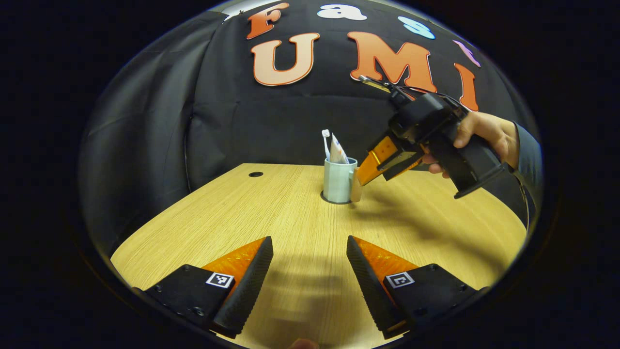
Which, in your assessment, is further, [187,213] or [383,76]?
[383,76]

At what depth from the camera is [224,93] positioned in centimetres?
49.1

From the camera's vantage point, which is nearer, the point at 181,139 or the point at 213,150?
the point at 181,139

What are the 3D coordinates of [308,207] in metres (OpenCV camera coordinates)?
(-0.005, 0.078, 0.357)

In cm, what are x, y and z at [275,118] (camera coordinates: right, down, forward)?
(-13.5, -25.9, 54.4)

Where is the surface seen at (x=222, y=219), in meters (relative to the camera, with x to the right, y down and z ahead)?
(-0.207, 0.110, 0.309)

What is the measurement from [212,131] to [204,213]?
0.435 m

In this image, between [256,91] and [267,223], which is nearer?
[267,223]

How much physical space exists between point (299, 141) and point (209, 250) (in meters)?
0.507

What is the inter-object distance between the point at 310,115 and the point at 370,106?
9.10 inches

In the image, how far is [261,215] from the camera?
0.330 metres

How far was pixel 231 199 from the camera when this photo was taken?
1.271 feet

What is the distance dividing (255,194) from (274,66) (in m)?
0.541

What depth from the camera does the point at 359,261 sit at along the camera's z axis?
105 mm

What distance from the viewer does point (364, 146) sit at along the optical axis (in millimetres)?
569

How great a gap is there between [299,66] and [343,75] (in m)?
0.168

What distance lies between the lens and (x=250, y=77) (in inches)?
18.14

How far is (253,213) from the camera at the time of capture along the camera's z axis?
33.6 centimetres

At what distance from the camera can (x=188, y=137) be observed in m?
0.492

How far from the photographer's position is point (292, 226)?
11.70 inches

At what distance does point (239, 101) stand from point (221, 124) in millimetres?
140

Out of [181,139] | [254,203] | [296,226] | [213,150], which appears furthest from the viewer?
[213,150]

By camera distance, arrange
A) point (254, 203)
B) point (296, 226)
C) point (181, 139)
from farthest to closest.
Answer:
point (181, 139) → point (254, 203) → point (296, 226)
